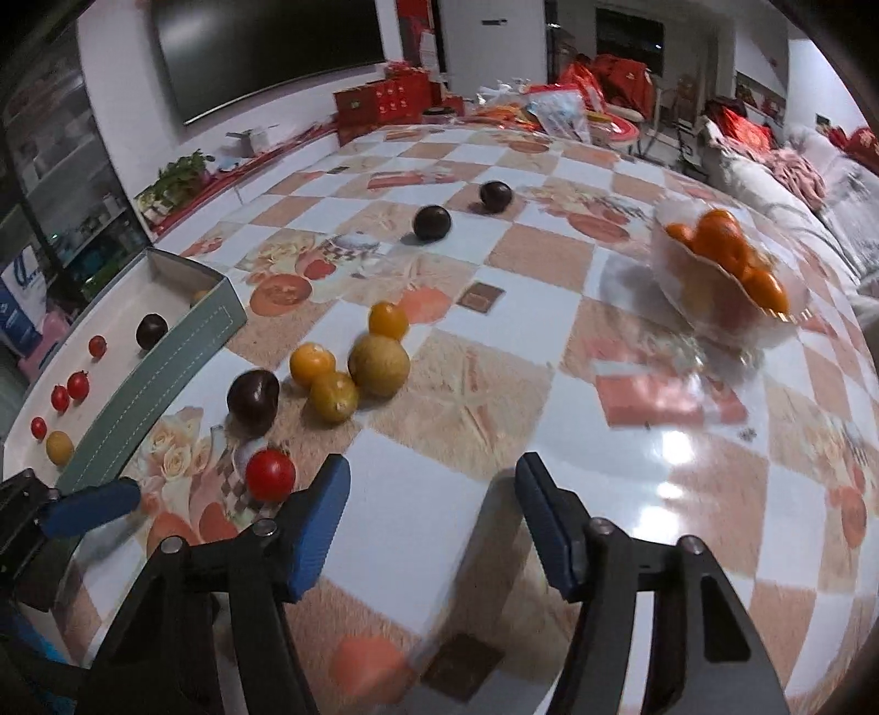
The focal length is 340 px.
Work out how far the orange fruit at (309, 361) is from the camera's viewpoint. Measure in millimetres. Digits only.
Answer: 145
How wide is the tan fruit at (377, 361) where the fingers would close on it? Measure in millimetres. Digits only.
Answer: 26
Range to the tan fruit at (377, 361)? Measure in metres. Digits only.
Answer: 0.137
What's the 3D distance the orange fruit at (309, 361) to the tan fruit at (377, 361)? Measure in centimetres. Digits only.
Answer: 3.3
